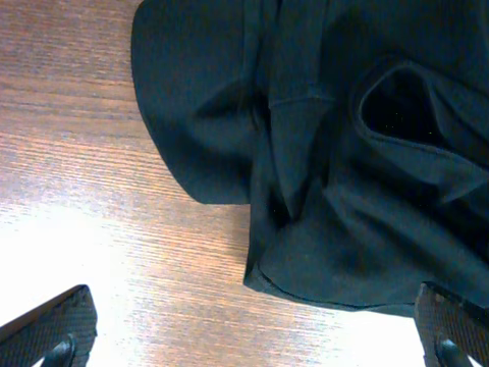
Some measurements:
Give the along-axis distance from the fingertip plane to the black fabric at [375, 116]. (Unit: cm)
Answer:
~7.7 centimetres
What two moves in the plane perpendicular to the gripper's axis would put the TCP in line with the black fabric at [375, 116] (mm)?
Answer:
right by 54 millimetres / up by 34 millimetres
